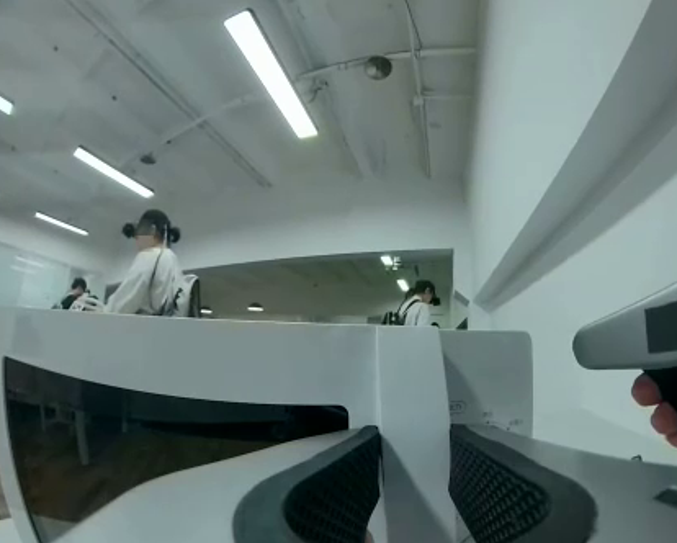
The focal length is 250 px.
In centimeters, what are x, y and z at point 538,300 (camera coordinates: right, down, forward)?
(99.4, 12.2, 96.9)

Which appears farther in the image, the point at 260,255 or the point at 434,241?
the point at 260,255

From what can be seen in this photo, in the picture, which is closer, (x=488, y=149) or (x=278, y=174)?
(x=488, y=149)

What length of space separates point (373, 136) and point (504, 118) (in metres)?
1.869

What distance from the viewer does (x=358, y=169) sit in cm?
323.4

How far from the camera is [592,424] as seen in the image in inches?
14.79

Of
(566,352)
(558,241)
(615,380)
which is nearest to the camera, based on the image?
(615,380)

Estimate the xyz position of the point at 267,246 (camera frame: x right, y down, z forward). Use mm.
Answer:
(-1002, -361, 3615)

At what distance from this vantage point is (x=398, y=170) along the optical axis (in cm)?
311.8

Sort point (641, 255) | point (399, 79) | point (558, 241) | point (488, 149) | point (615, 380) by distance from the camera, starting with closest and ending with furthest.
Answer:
point (641, 255), point (615, 380), point (558, 241), point (488, 149), point (399, 79)

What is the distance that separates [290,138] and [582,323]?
3311 mm

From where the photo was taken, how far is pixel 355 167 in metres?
3.259

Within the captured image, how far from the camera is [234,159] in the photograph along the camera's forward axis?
3.289m

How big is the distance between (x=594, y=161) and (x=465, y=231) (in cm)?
228.9

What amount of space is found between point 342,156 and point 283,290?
13.349 feet

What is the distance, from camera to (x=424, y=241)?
2.737m

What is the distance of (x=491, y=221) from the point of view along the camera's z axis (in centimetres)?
139.7

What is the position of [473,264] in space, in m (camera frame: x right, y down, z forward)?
(1.351, -0.105, 2.264)

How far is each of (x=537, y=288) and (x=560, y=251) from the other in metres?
0.322

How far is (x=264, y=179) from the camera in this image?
3.794 meters

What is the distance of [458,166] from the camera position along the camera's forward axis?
2.577m

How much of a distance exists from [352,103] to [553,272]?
2.321m
